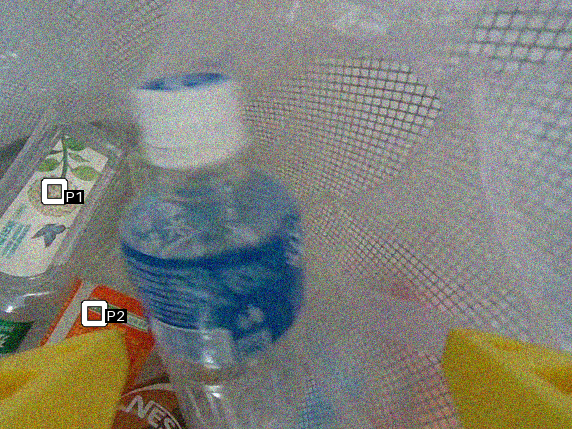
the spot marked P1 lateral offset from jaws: Left: 13.1 cm.
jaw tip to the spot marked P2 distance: 14.3 cm.
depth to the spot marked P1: 20.0 cm.
